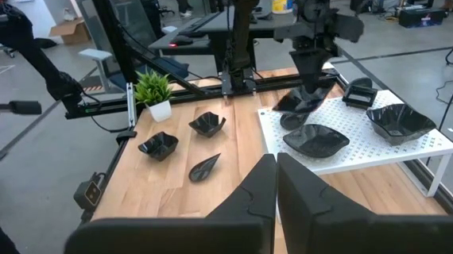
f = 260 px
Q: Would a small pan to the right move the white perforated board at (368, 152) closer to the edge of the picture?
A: No
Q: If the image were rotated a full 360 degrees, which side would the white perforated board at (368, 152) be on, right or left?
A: Right
